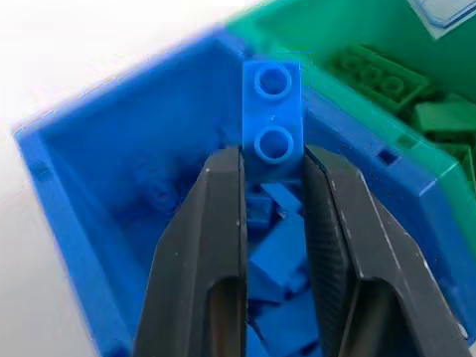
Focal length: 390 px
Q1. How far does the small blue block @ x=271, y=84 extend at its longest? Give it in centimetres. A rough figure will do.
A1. 3 cm

